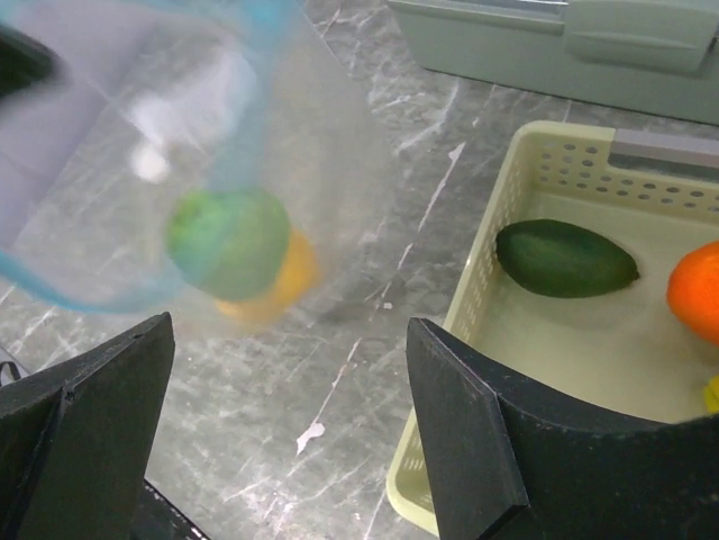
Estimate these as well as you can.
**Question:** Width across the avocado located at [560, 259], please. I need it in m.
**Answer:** 0.055

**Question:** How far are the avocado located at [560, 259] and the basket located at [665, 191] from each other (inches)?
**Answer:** 3.9

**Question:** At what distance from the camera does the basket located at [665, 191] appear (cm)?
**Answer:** 35.8

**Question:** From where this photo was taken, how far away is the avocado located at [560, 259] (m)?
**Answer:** 0.346

